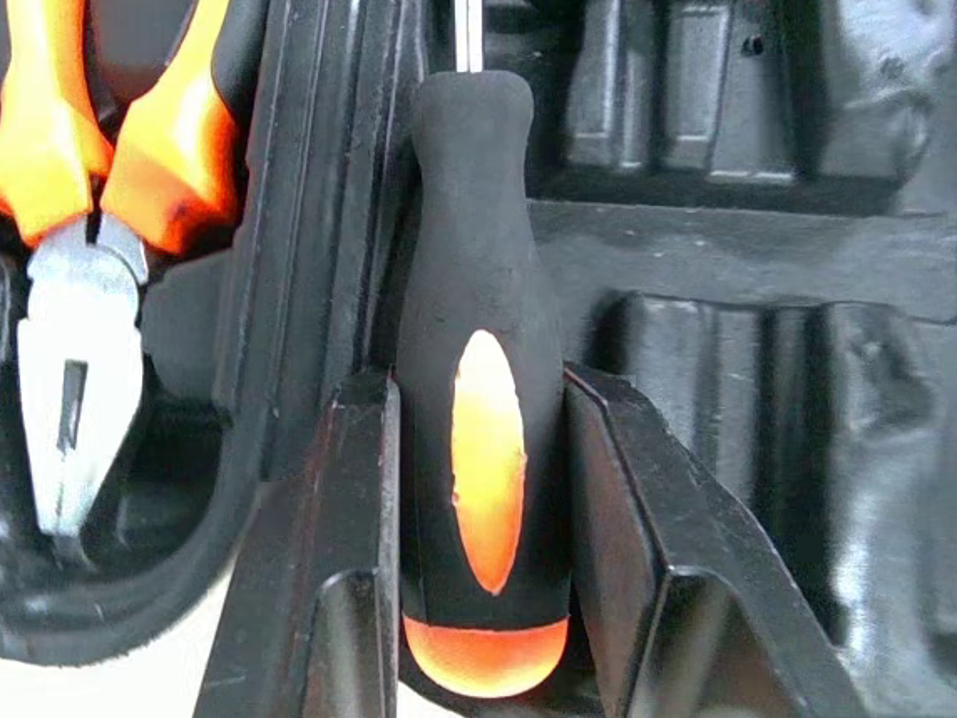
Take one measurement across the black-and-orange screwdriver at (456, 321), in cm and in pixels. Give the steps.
Actual size ≈ 2.0 cm
Edges: (401, 323), (558, 320)
Size in the image = √((558 - 401)² + (323 - 320)²) = 157 px
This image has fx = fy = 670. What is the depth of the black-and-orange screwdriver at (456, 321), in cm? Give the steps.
Depth = focal length · actual size / size in the image = 670 · 2.0 / 157 = 8.5 cm
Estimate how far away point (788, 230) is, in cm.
10.7
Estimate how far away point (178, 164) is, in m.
0.101
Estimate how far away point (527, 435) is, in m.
0.078
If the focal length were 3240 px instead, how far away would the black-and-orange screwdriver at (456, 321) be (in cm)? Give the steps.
Depth = focal length · actual size / size in the image = 3240 · 2.0 / 157 = 41.3 cm
